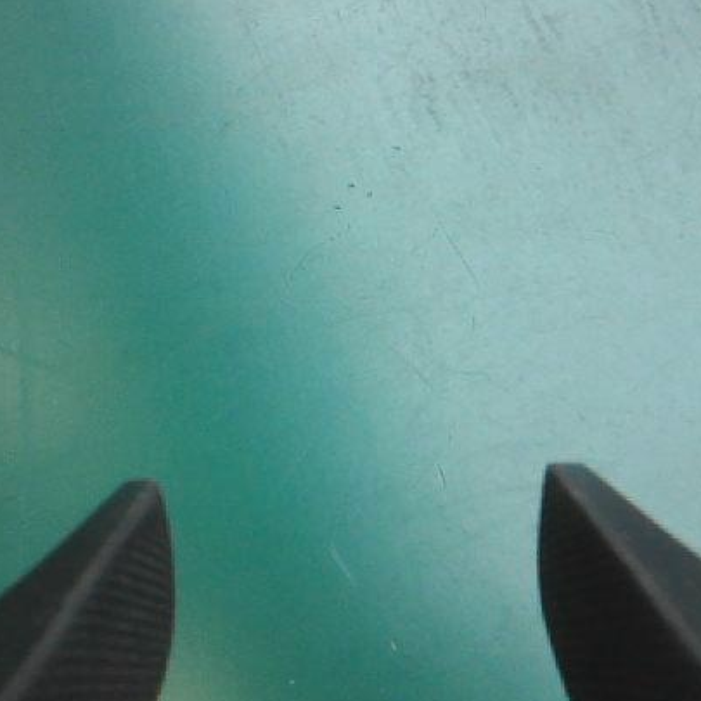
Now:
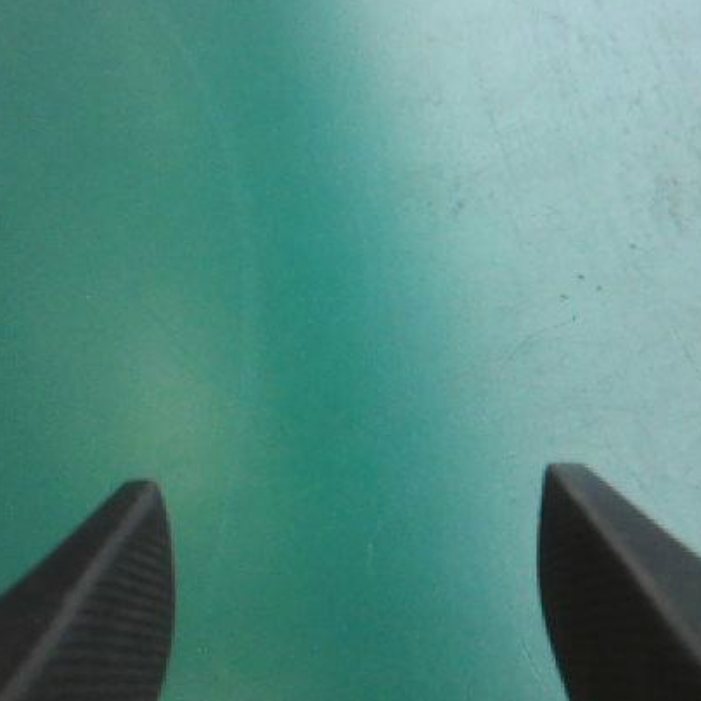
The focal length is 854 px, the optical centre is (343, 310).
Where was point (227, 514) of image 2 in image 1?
[23, 481]
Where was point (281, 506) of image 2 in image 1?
[78, 462]
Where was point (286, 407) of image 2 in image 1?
[72, 361]
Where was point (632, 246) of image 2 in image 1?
[397, 148]
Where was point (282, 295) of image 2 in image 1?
[53, 243]
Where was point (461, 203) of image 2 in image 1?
[227, 123]
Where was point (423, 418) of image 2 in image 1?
[213, 349]
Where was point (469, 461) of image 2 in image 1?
[263, 384]
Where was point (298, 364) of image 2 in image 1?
[79, 314]
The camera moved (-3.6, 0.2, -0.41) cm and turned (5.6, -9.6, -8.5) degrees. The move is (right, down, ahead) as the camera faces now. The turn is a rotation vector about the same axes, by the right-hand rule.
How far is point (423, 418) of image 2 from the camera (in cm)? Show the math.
Match in image 1: (213, 349)
Lens distortion: small
With the camera's turn undone = (213, 349) rotated by (-5.6, 9.6, 8.5) degrees = (346, 423)
Shift in x = 346 − 423 = -77 px
Pixels from centre = 346 − 343 = 3 px
Depth = (focal length × move right − pixels from centre × move ahead) / shift = (854 × (-3.6) − 3 × (-0.41)) / (-77) = (-3074.4 − (-1.23)) / (-77) = -3073.17 / (-77) = 39.9 cm
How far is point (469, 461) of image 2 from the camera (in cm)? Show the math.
Match in image 1: (263, 384)
Lens distortion: small
With the camera's turn undone = (263, 384) rotated by (-5.6, 9.6, 8.5) degrees = (389, 466)
Shift in x = 389 − 469 = -80 px
Pixels from centre = 389 − 343 = 46 px
Depth = (focal length × move right − pixels from centre × move ahead) / shift = (854 × (-3.6) − 46 × (-0.41)) / (-80) = (-3074.4 − (-18.86)) / (-80) = -3055.54 / (-80) = 38.2 cm
